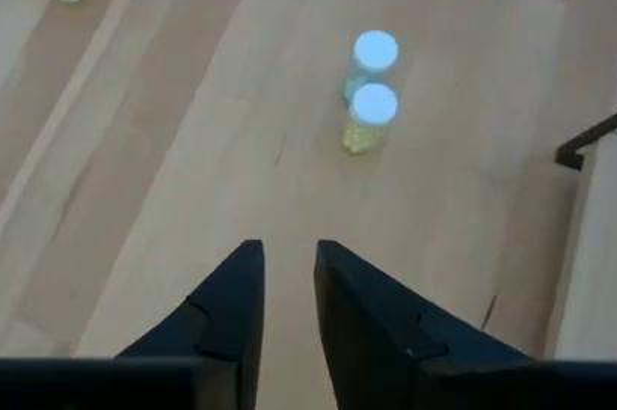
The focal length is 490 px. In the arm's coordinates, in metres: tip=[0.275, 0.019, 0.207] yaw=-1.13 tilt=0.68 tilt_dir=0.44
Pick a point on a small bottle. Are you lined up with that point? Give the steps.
Small bottle: pixel (374, 107)
Where the gripper would land if lowered straight down: (261, 326)
Gap right in the picture ~ 0.067 m
Gap up in the picture ~ 0.120 m
Picture right, in the arm's axes = (cos(yaw), sin(yaw)) = (cos(-1.13), sin(-1.13)) = (0.427, -0.904)
Picture up, in the arm's axes = (-sin(yaw), cos(yaw)) = (0.904, 0.427)
Move = gap right * picture right + gap up * picture up = 0.067 * (0.427, -0.904) + 0.120 * (0.904, 0.427) = (0.137, -0.009) m
New position = tip + move = (0.275, 0.019) + (0.137, -0.009) = (0.412, 0.010) m
Length of the move = sqrt(0.137**2 + (-0.009)**2) = 0.137 m
Lined up (within 0.02 m)? 0.137 >= 0.02, so no
